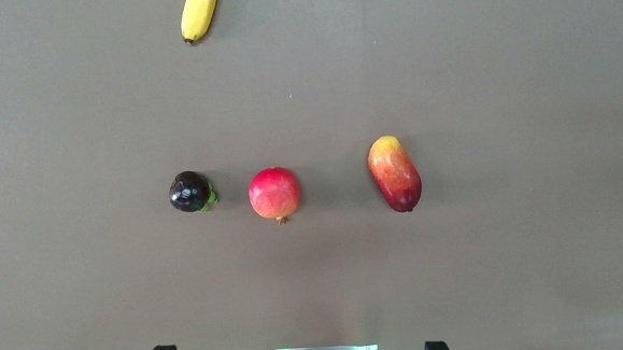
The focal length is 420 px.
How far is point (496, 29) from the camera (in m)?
0.605
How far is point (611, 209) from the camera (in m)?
0.694
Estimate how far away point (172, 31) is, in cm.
60.6
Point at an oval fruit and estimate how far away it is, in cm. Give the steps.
Location: (393, 169)
Edges: (376, 141), (413, 207)
Span in pixels = √((413 − 376)² + (207 − 141)²) = 76 px
Actual span ≈ 11.5 cm
Depth = focal length × actual span ÷ span in pixels = 420 × 11.5 ÷ 76 = 63.6 cm
